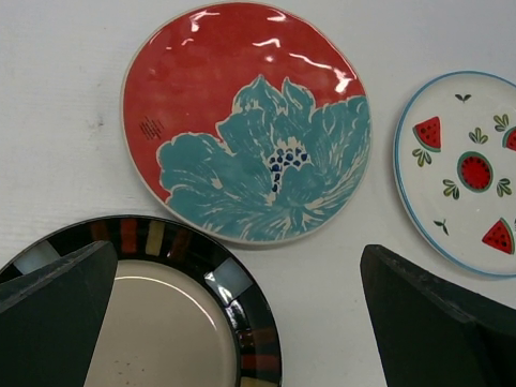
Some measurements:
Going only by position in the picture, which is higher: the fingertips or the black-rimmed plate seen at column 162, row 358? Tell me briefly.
In the picture, the fingertips appear higher than the black-rimmed plate seen at column 162, row 358.

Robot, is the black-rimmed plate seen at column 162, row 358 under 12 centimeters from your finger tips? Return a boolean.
False

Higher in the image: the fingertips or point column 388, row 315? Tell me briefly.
The fingertips are higher in the image.

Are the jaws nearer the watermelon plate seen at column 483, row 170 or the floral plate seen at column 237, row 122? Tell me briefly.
I'd say the floral plate.

